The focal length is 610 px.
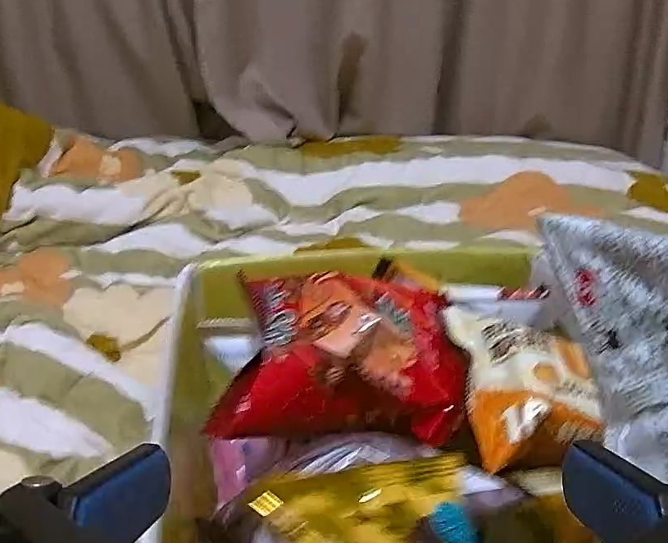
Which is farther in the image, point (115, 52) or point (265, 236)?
point (115, 52)

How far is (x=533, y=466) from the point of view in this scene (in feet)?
0.81

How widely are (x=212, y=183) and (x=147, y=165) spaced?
190mm

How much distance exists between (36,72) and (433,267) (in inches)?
49.48

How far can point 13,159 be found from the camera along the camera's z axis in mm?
975

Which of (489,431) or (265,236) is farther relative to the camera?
(265,236)

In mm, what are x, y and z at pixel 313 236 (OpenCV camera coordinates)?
(-35, -58, 1023)

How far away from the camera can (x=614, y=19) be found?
53.30 inches

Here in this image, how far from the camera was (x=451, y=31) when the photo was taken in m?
1.42

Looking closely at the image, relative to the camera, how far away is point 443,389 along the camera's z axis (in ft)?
0.87

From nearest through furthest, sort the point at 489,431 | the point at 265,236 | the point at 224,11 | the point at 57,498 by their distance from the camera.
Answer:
the point at 57,498 < the point at 489,431 < the point at 265,236 < the point at 224,11

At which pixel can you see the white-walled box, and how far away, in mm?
(174, 363), 309 mm

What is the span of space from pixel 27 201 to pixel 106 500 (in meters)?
1.01

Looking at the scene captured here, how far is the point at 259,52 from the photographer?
129.2cm

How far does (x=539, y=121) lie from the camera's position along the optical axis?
58.51 inches

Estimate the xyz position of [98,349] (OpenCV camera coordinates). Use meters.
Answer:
(-0.307, 0.098, 0.750)

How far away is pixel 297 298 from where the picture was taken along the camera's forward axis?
28.5 centimetres

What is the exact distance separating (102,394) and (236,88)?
33.13 inches
